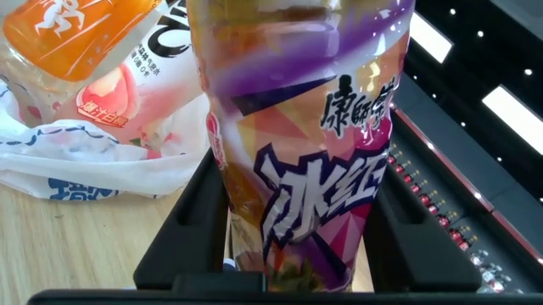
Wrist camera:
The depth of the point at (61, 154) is 17.0 centimetres.
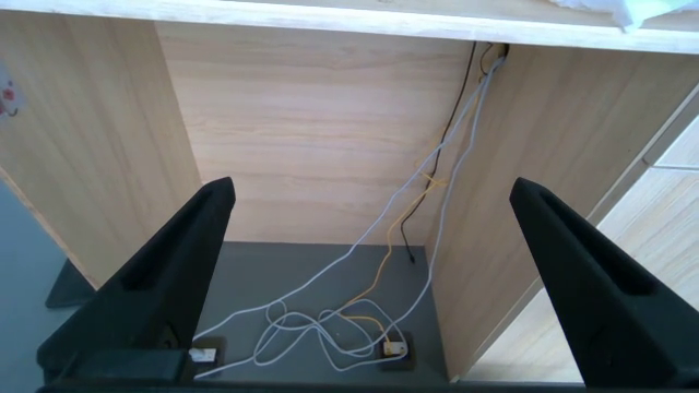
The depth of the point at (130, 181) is 73.0 centimetres.
